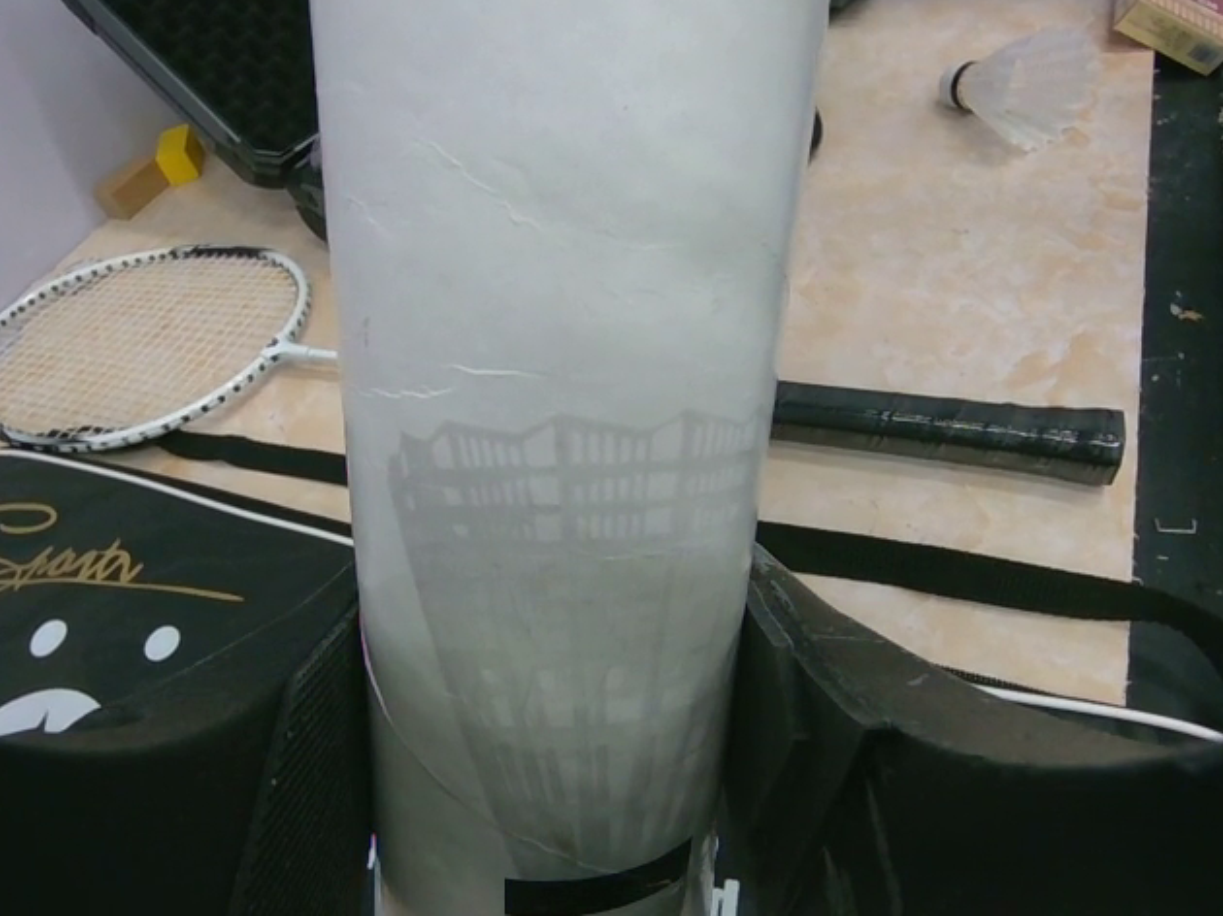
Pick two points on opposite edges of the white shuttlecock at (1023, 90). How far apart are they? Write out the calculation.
Actual span ≈ 5.9 cm
Opposite edges: (1006, 47), (1046, 143)
Span in pixels = sqrt((1046 - 1006)^2 + (143 - 47)^2) = 104 px
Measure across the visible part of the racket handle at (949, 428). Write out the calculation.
Actual span ≈ 2.6 cm
Opposite edges: (946, 460), (952, 398)
Span in pixels = sqrt((952 - 946)^2 + (460 - 398)^2) = 62 px
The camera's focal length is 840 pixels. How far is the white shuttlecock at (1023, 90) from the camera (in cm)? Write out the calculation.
Depth = focal length * actual span / span in pixels = 840 * 5.9 / 104 = 47.7 cm
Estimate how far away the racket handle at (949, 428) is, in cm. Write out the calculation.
Depth = focal length * actual span / span in pixels = 840 * 2.6 / 62 = 35.2 cm
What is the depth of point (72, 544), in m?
0.411
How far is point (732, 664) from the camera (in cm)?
10.5
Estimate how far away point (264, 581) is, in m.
0.376
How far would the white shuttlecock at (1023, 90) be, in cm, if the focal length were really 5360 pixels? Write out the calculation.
Depth = focal length * actual span / span in pixels = 5360 * 5.9 / 104 = 304.1 cm
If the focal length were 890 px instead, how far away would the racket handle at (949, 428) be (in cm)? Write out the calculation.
Depth = focal length * actual span / span in pixels = 890 * 2.6 / 62 = 37.3 cm
